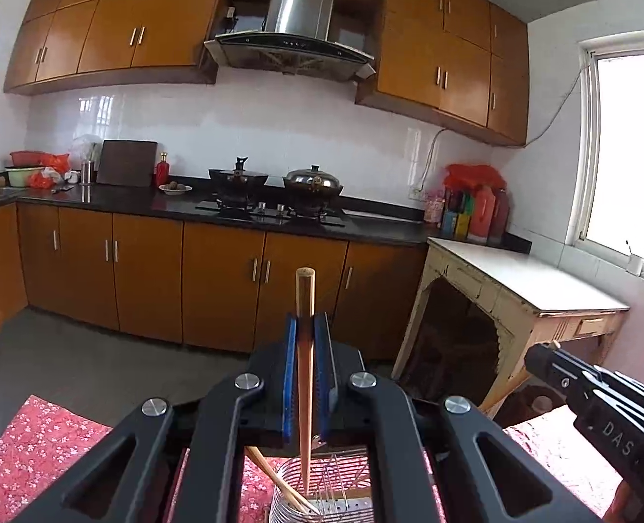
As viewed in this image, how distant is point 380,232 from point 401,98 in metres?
0.724

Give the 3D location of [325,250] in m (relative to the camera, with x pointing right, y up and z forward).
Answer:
(0.018, 0.048, 1.373)

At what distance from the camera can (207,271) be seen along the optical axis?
4.332 feet

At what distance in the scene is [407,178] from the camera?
1.898m

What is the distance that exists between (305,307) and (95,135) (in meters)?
2.196

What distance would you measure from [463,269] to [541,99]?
54.76 inches

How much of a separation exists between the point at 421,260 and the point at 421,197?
67.8cm

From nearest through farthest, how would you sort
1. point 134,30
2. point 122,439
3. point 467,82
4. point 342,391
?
point 122,439 → point 342,391 → point 134,30 → point 467,82

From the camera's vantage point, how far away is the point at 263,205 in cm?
144.4

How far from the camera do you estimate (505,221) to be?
1.719 metres

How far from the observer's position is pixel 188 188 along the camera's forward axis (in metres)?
1.602

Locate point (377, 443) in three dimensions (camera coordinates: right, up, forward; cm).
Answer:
(1.3, -4.1, 5.8)

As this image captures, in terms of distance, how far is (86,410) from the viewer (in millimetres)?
839

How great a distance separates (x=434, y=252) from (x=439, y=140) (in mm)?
984

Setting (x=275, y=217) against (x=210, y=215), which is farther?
(x=275, y=217)

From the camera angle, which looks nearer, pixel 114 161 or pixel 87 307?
pixel 87 307

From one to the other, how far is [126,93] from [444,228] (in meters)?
2.280

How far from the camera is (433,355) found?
4.152ft

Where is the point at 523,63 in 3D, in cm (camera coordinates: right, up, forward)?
(140.0, 130.9, 136.8)

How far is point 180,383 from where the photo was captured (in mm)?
1212

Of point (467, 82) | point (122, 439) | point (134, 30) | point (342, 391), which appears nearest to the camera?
point (122, 439)

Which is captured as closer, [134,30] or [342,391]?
[342,391]

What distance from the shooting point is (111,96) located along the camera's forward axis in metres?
1.411
